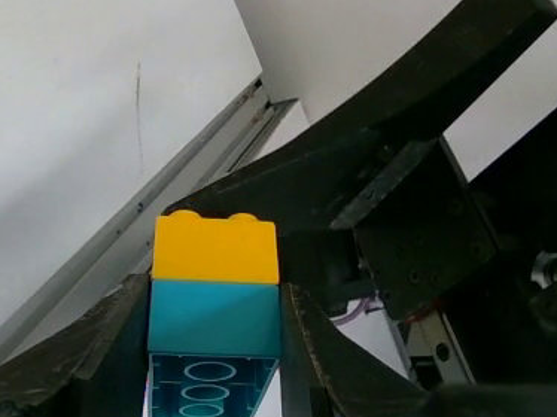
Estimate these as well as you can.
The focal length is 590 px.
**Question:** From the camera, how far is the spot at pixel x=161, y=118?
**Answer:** 51.4 centimetres

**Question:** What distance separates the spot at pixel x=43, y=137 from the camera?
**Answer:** 39.3 centimetres

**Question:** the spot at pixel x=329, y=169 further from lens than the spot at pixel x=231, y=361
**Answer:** yes

